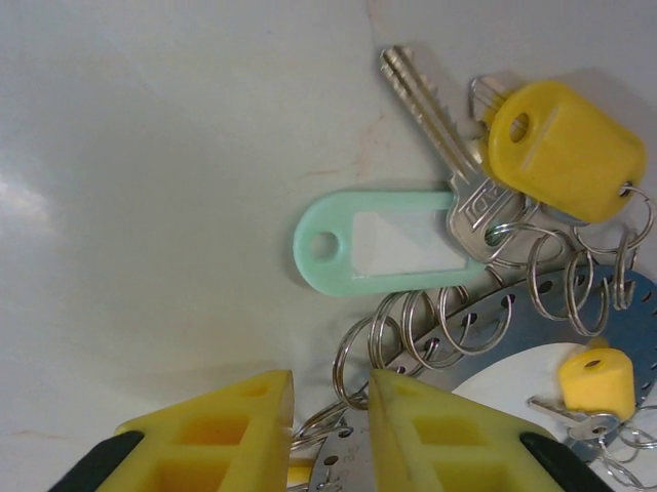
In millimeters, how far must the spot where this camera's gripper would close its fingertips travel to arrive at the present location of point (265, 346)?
19

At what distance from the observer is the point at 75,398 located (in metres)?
0.084

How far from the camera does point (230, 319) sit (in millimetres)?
86

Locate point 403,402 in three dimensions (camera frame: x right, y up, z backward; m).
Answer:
(0.014, -0.029, -0.074)

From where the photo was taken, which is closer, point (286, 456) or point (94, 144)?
point (94, 144)

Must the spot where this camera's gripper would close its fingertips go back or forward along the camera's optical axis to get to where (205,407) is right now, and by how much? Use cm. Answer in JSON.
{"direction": "back", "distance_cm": 2.1}

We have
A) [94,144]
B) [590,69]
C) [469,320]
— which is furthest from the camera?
[469,320]

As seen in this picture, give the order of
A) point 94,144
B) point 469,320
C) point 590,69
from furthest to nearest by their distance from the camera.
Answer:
point 469,320 → point 590,69 → point 94,144

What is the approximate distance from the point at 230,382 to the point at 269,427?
0.031 meters

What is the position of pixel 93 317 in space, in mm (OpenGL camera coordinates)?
(-45, -14, -77)

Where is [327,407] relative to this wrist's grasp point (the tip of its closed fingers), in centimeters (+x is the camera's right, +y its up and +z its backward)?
(-0.1, -1.0, -1.3)

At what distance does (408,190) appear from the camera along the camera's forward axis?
0.085 m

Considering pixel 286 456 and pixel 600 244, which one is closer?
pixel 286 456

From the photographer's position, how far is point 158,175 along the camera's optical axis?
0.068 meters

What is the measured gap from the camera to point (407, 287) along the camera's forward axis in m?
0.096

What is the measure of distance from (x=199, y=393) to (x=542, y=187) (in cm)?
8.7

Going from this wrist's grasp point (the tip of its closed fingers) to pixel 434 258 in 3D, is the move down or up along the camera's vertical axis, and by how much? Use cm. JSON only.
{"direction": "up", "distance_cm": 3.1}

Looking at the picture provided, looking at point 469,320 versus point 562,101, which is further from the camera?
point 469,320

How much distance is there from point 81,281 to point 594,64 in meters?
0.111

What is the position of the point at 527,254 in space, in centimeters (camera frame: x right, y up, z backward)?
(5.2, -0.2, -10.3)

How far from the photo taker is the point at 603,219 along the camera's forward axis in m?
0.090

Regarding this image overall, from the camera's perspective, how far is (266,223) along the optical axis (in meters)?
0.078

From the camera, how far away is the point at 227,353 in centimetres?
9.0

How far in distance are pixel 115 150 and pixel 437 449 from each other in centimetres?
6.9

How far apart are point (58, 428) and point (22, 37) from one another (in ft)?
0.252

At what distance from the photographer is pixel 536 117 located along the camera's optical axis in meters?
0.075
